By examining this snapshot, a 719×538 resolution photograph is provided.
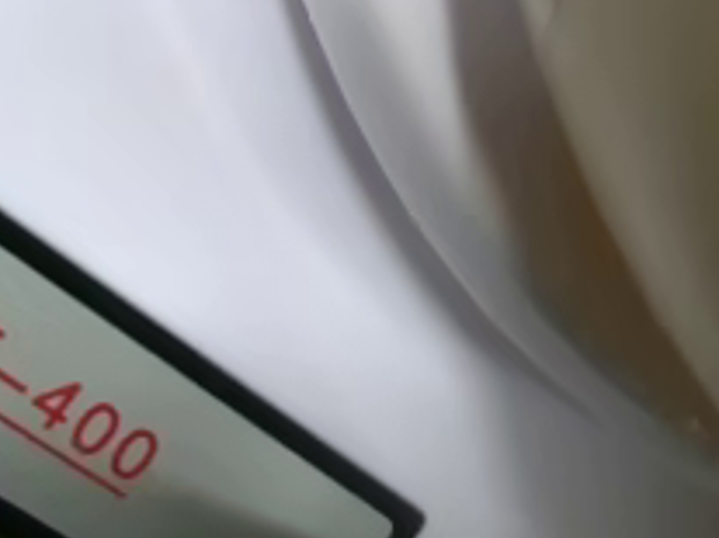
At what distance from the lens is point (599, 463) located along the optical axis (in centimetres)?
10.4

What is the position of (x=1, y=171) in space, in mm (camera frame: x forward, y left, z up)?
(84, 26, 7)

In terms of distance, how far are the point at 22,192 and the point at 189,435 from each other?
0.074ft

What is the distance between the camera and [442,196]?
86 millimetres

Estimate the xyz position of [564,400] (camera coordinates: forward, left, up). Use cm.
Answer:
(10.2, -1.9, -1.2)

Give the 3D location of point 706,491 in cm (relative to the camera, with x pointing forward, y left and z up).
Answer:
(10.9, -3.4, -2.2)

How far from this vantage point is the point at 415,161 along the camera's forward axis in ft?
0.281

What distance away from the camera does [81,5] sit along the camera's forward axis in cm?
8.6

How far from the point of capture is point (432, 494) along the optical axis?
3.84 inches

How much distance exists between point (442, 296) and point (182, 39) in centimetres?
3.0

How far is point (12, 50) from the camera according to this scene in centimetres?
8.4

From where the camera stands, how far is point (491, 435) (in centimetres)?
10.0

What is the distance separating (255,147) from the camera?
9.1 centimetres

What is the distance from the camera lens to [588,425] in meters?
0.103

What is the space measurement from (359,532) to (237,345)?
0.019 meters
